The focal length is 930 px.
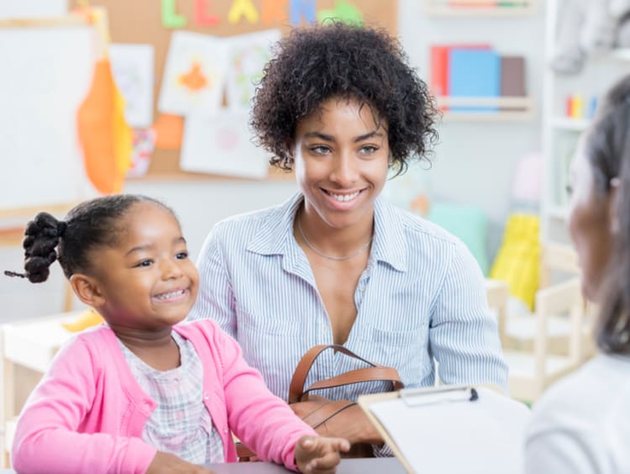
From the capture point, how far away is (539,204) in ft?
13.4

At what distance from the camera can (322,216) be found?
5.45 ft

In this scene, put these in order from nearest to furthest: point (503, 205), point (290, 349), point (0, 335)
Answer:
point (290, 349) < point (0, 335) < point (503, 205)

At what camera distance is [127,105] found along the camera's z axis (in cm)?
373

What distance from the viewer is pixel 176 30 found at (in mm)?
3762

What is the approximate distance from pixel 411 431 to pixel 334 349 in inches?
20.1

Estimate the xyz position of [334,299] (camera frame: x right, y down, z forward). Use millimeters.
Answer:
(35, 112, 1662)

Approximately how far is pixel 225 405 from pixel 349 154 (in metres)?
0.52

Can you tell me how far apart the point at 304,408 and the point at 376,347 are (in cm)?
24

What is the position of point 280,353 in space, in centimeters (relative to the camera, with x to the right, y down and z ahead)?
(-6, 21, 163)

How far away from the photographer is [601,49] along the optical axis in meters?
3.59

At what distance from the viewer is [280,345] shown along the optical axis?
5.37 ft

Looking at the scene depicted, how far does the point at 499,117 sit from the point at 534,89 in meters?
0.25

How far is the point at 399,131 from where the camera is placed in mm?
1719

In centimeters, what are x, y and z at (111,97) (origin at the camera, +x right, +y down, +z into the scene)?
(-69, -47, 312)

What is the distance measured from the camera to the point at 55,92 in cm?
313

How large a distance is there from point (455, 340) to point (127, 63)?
97.7 inches

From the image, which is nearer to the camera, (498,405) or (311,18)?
(498,405)

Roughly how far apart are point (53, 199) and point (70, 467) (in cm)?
222

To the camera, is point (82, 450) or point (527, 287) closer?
point (82, 450)

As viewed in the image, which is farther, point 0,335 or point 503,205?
point 503,205

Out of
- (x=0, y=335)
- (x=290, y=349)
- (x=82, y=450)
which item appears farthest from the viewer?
(x=0, y=335)

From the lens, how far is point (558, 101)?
3873 millimetres
